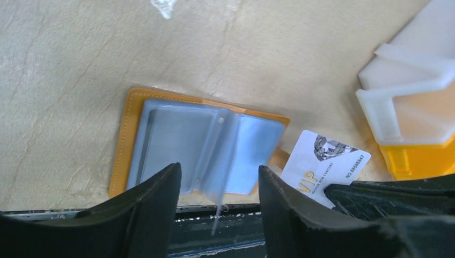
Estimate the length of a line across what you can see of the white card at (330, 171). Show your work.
True size ≈ 5.4 cm
Edges: (292, 151), (351, 182)
Size in pixels = √((351 - 292)² + (182 - 151)²) = 67 px
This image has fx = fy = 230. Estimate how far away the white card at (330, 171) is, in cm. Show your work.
Depth = focal length × true size / size in pixels = 230 × 5.4 / 67 = 18.5 cm
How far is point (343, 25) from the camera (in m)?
0.217
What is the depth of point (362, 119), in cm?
31.6
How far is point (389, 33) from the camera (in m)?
0.250
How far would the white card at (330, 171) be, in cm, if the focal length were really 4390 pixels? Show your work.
Depth = focal length × true size / size in pixels = 4390 × 5.4 / 67 = 353.8 cm
